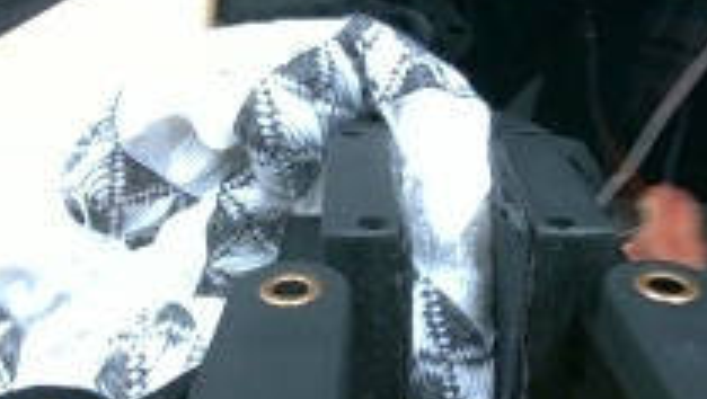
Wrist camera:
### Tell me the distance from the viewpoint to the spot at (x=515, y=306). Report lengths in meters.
approximately 0.085 m

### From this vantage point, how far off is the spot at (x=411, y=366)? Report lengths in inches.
approximately 3.5 in

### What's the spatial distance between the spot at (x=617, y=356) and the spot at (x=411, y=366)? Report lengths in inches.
approximately 1.0 in

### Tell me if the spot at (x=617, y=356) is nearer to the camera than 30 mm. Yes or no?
no

